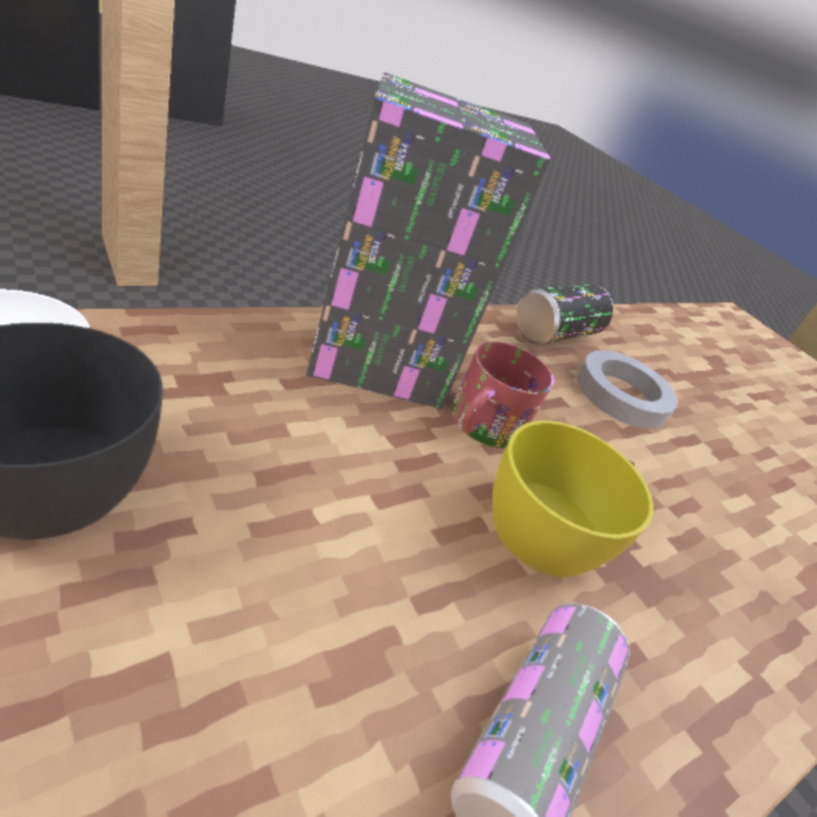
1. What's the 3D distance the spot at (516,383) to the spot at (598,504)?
Around 14.5 cm
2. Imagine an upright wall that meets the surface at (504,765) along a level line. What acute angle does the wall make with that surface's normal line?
Around 31 degrees
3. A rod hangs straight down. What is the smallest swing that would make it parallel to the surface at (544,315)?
Around 0 degrees
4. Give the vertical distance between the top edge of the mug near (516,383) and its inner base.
Around 6.5 cm
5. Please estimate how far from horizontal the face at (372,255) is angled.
Around 90 degrees
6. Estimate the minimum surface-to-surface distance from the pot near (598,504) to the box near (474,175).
Around 9.1 cm
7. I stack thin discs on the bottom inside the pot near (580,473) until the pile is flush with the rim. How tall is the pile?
Around 5.9 cm
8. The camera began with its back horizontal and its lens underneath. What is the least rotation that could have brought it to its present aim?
Around 53 degrees
